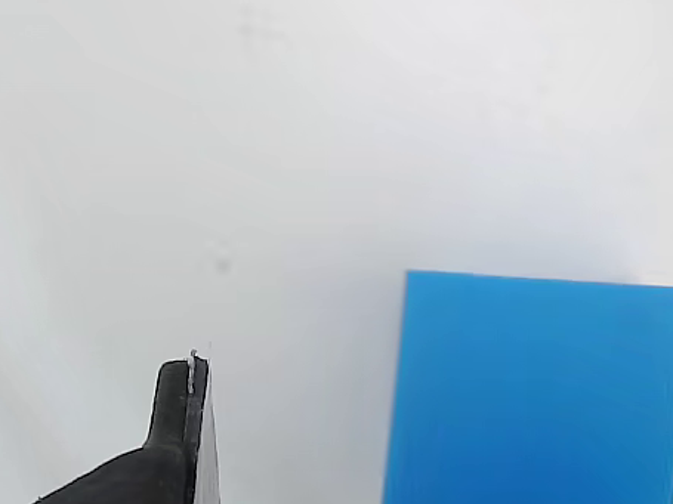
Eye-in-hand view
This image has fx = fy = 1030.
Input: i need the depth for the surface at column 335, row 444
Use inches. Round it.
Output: About 9 in.
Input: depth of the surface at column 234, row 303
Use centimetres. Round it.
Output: About 23 cm from the camera.
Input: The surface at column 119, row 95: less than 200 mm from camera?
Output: no
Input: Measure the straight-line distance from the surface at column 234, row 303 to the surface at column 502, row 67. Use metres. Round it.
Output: I'd say 0.08 m.
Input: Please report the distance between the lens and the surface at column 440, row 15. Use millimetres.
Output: The camera is 233 mm from the surface at column 440, row 15.
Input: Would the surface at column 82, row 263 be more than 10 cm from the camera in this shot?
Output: yes
